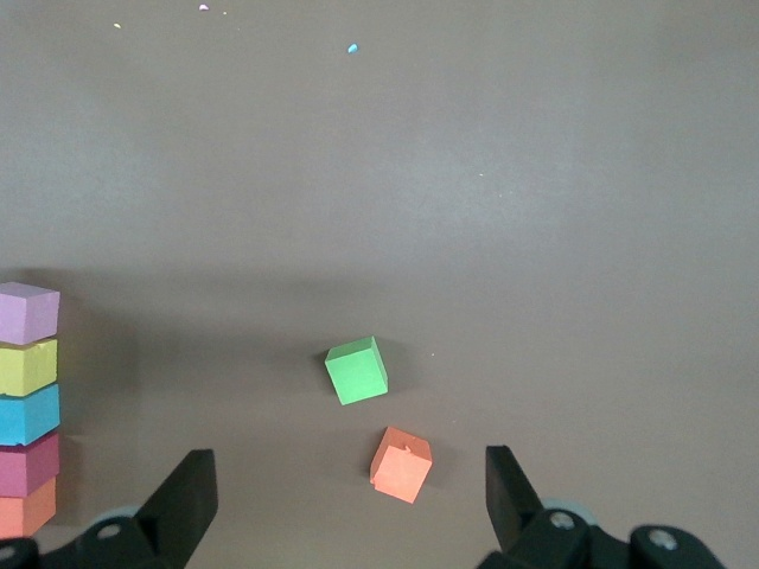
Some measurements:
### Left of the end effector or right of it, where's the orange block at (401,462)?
Right

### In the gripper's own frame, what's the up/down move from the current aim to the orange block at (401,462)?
20.6 centimeters down

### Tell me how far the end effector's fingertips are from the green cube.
39.1 centimeters

